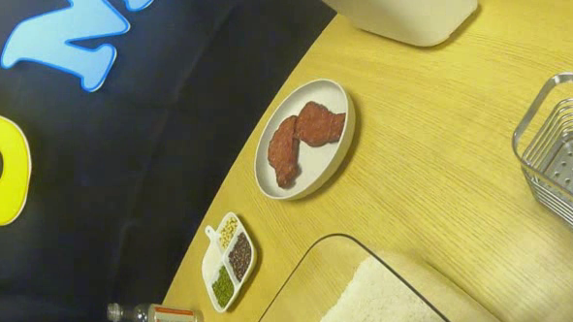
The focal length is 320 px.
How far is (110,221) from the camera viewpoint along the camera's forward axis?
691mm

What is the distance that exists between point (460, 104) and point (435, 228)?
15.1 centimetres

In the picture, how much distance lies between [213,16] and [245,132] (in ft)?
1.101

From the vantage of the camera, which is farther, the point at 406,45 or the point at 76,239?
the point at 76,239

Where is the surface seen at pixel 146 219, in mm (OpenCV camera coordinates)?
(-360, 156, 730)

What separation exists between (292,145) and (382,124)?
164mm

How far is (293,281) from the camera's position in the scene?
1.255ft

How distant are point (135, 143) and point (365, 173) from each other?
54.1 cm

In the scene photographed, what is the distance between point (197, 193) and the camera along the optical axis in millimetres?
763

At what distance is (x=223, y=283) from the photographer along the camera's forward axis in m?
0.499

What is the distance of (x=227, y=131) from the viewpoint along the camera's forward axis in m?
0.742

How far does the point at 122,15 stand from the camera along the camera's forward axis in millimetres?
557

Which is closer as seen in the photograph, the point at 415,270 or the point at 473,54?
the point at 415,270

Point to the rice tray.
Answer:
(408,321)

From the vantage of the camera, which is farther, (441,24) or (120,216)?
(120,216)

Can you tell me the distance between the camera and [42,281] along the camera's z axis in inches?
25.10

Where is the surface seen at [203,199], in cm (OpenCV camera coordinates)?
(-21.4, 10.6, 77.3)

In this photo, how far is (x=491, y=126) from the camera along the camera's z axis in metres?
0.250
